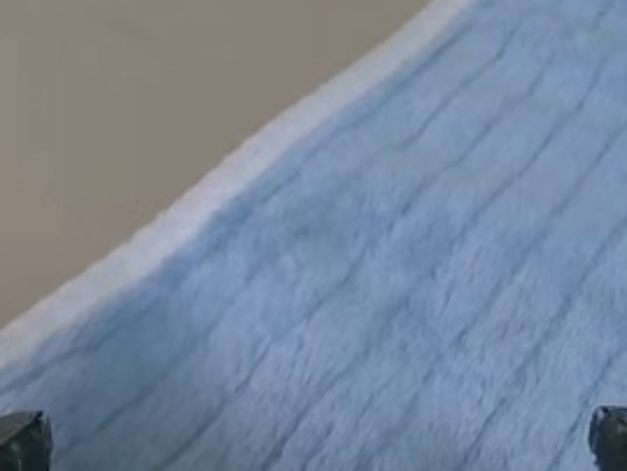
Is pixel (203, 437) or pixel (402, 280) the nearer one?
Pixel (203, 437).
How far back from pixel (304, 301) is pixel (607, 99) along the optical axis?
About 6.7 cm.
Which is closer to where the photo was taken from, pixel (304, 292) or pixel (485, 152)?
Pixel (304, 292).
